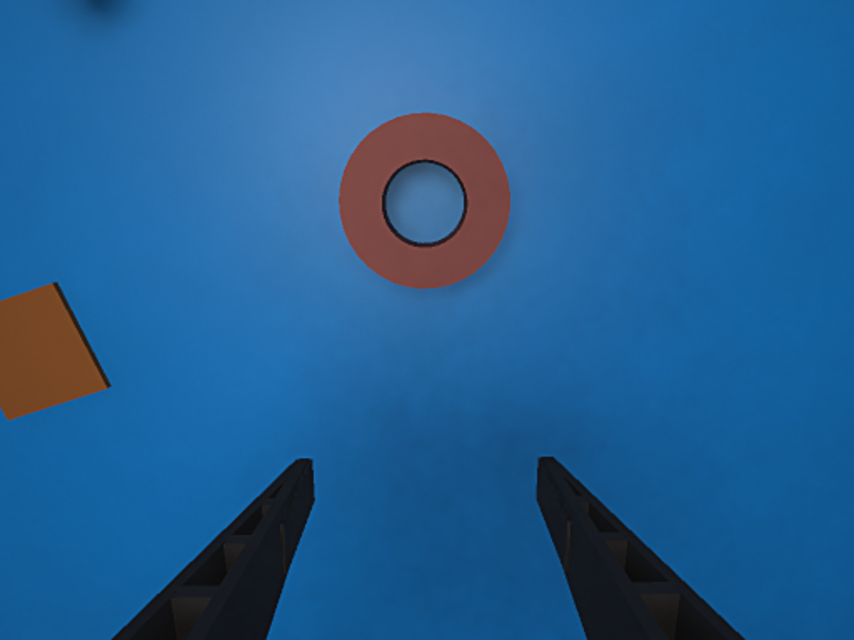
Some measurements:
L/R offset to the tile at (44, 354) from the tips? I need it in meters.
0.166 m left
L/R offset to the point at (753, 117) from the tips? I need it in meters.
0.129 m right
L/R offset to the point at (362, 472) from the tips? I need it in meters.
0.029 m left
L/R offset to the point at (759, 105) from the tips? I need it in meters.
0.131 m right
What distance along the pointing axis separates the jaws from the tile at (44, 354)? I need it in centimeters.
around 6.5 cm
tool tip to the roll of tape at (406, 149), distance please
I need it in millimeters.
around 115 mm
